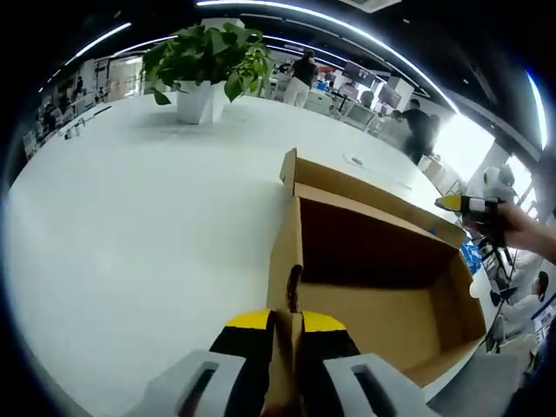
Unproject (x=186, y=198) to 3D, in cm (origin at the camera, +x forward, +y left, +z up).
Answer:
(22.6, 14.0, 3.9)

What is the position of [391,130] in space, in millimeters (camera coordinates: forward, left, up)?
(2306, -1691, 1544)

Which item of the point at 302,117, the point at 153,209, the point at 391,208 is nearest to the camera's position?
the point at 153,209

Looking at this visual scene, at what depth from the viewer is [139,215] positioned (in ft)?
0.605

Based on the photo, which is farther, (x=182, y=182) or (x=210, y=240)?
(x=182, y=182)

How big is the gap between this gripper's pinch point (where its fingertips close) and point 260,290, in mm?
61

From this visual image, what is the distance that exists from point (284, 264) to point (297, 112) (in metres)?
0.828

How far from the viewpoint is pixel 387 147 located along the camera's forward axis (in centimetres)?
90.2

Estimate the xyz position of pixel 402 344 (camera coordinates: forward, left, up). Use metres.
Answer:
(0.156, -0.142, -0.145)

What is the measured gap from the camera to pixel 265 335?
0.079 m

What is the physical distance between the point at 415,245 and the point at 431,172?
450.3 centimetres

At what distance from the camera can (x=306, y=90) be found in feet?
6.769

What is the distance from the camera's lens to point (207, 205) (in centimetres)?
22.9

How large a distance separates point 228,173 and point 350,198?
20.8 centimetres

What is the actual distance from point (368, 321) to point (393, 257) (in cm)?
8.3

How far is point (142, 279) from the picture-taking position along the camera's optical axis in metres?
0.140

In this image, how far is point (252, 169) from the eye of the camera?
1.024ft

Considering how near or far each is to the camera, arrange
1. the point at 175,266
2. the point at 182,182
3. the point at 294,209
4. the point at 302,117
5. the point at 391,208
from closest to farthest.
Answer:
the point at 294,209 < the point at 175,266 < the point at 182,182 < the point at 391,208 < the point at 302,117

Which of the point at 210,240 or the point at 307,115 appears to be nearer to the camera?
the point at 210,240

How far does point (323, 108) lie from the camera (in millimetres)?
2436

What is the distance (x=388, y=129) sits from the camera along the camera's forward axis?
231.8 centimetres

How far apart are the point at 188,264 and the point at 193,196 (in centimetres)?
10.7

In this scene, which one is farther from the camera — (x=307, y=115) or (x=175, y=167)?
(x=307, y=115)

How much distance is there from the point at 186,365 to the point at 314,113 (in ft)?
3.421

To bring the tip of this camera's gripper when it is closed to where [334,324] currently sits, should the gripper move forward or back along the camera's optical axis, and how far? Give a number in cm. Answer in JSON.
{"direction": "back", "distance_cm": 3.8}

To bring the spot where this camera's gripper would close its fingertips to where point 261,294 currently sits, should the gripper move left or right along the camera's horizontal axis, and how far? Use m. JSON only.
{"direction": "left", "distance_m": 0.023}

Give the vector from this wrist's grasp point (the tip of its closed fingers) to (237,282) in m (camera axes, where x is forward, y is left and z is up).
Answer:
(0.052, 0.047, -0.007)
